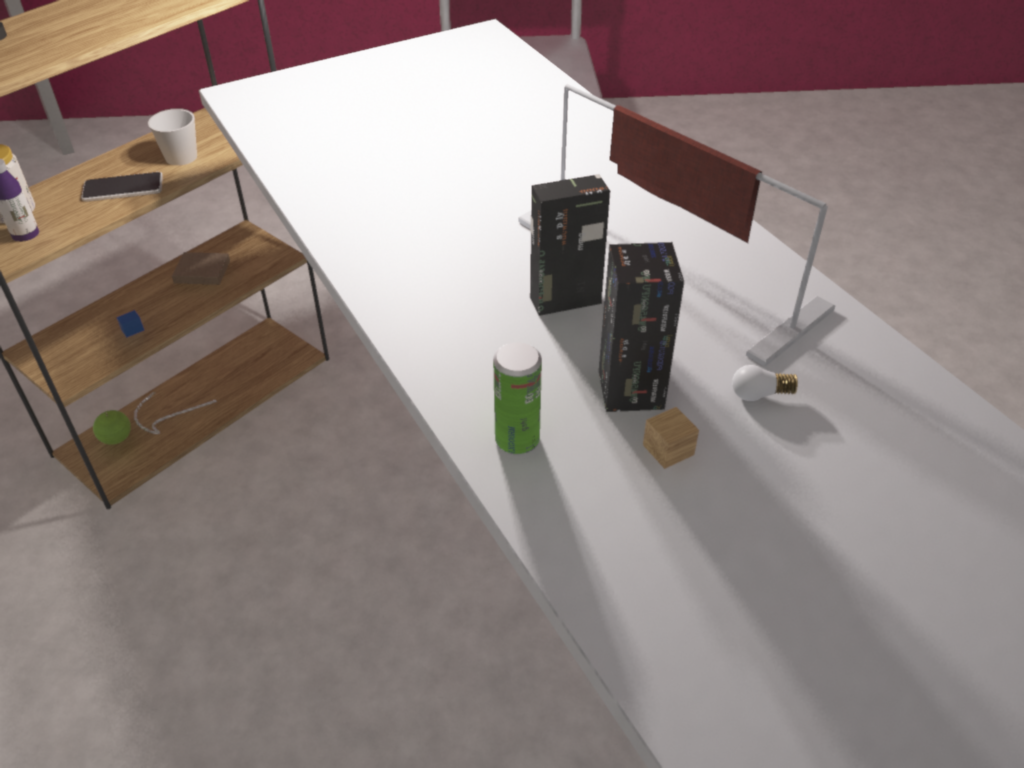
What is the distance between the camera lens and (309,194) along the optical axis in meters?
1.51

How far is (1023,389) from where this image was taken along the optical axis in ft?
7.94

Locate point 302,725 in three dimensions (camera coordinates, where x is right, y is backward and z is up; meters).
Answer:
(-0.390, -1.787, -0.636)

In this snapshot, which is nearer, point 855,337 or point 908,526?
point 908,526

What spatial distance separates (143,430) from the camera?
230.6 cm

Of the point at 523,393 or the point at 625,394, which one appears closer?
the point at 523,393

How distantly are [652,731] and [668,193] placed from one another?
2.401 ft

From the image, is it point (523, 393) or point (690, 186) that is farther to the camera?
point (690, 186)

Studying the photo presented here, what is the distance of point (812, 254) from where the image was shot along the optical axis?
117.3 centimetres

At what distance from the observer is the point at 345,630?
193.1cm

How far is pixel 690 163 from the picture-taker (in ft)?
4.06

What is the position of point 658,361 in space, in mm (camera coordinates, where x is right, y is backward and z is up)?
(169, -1110, 26)

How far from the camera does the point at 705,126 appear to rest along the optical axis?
3.37 meters

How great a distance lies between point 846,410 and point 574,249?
1.282 feet

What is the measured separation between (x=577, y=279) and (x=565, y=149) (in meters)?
0.25

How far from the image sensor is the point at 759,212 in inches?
117.52

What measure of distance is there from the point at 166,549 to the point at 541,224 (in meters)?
1.30
